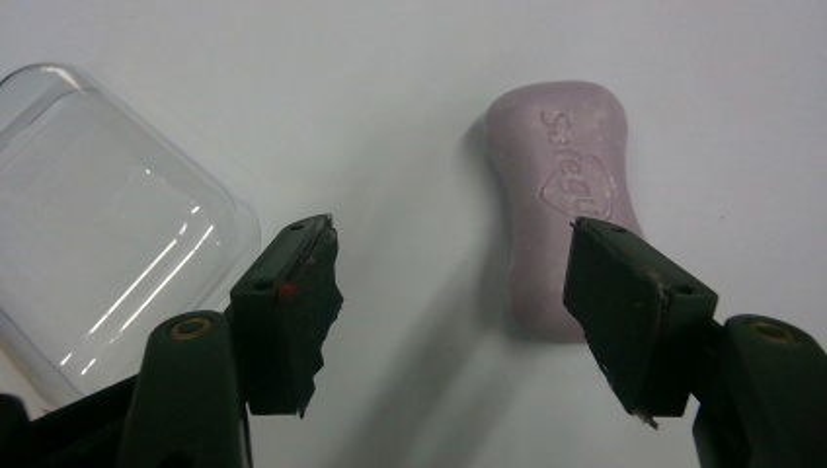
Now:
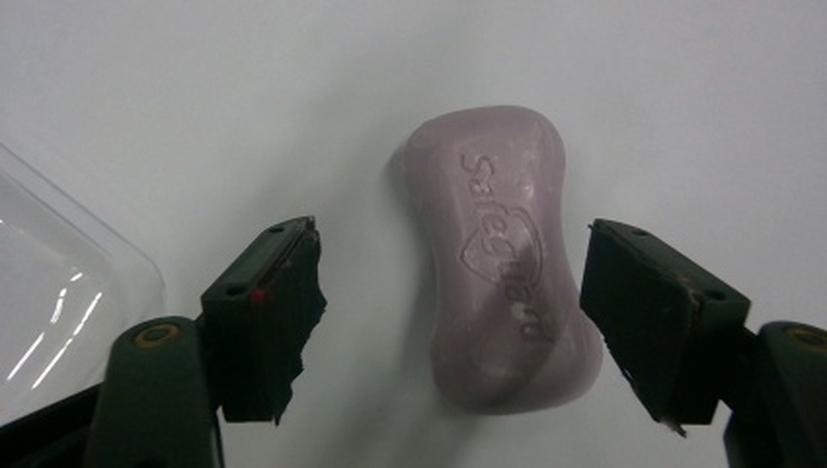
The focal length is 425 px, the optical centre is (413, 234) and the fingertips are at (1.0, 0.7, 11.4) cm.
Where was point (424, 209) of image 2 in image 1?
[504, 160]
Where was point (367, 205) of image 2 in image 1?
[447, 166]
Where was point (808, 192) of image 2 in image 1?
out of view
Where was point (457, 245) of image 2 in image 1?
[536, 185]
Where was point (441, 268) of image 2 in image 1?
[518, 208]
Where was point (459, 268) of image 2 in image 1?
[537, 205]
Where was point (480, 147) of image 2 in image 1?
[558, 106]
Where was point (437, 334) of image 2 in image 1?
[515, 266]
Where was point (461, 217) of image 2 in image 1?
[540, 162]
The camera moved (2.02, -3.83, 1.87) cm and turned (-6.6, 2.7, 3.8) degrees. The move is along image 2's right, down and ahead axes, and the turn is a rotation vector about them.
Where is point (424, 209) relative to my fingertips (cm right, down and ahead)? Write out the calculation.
Same point in image 1: (504, 160)
Lens distortion: small
Without the rotation = (504, 160) rotated by (6.6, -2.7, -3.8) degrees = (479, 104)
Parallax in y = 104 - 209 = -105 px
Pixels from centre = 104 - 234 = -130 px
Depth = (focal length · move down - pixels from centre · move ahead) / parallax = (425 · (-3.83) - (-130) · 1.87) / (-105) = (-1627.75 - (-243.1)) / (-105) = -1384.65 / (-105) = 13.2 cm
Right of the camera = (x - centre x) · depth / focal length = (424 - 413) · 13.2 / 425 = 0.3 cm
Down from the camera = (y - centre y) · depth / focal length = (209 - 234) · 13.2 / 425 = -0.8 cm
From the fingertips = (right, down, depth) - fingertips = (0.3, -0.8, 13.2) - (1.0, 0.7, 11.4) = (-0.7, -1.5, 1.8) cm
Is that point where the fingertips would close? no
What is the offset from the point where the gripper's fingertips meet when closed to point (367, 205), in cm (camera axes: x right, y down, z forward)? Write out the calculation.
Same point in image 1: (447, 166)
Lens distortion: small
Without the rotation = (447, 166) rotated by (6.6, -2.7, -3.8) degrees = (421, 113)
Parallax in y = 113 - 205 = -92 px
Pixels from centre = 113 - 234 = -121 px
Depth = (focal length · move down - pixels from centre · move ahead) / parallax = (425 · (-3.83) - (-121) · 1.87) / (-92) = (-1627.75 - (-226.27)) / (-92) = -1401.48 / (-92) = 15.2 cm
Right of the camera = (x - centre x) · depth / focal length = (367 - 413) · 15.2 / 425 = -1.6 cm
Down from the camera = (y - centre y) · depth / focal length = (205 - 234) · 15.2 / 425 = -1.0 cm
From the fingertips = (right, down, depth) - fingertips = (-1.6, -1.0, 15.2) - (1.0, 0.7, 11.4) = (-2.6, -1.7, 3.8) cm
Is that point where the fingertips would close? no
